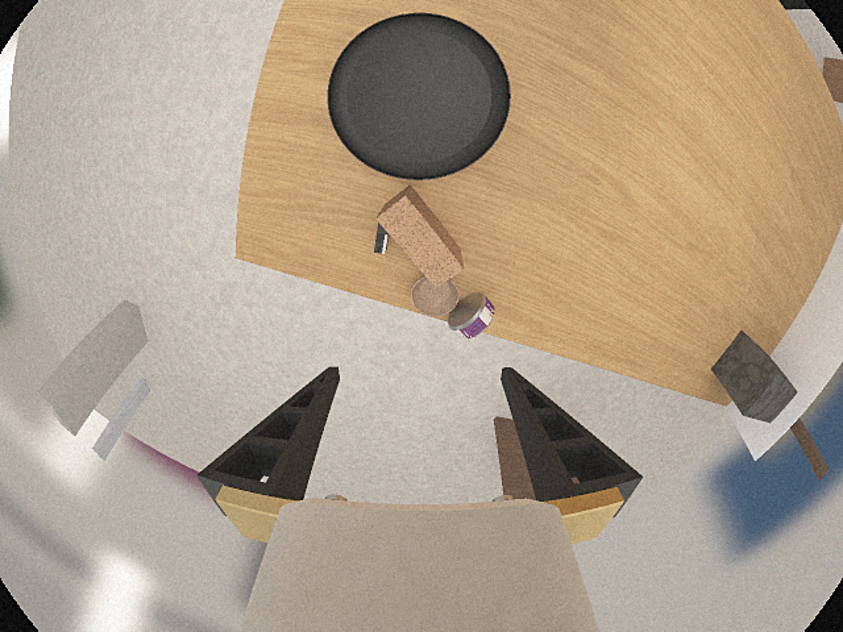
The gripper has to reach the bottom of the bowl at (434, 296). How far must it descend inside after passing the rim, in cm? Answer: About 2.0 centimetres.
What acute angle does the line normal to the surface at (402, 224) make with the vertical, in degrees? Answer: About 0 degrees.
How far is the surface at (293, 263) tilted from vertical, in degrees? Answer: About 90 degrees.
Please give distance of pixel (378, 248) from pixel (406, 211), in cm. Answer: About 11.2 centimetres.
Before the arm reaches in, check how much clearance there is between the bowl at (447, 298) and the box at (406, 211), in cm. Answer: About 0.8 centimetres.
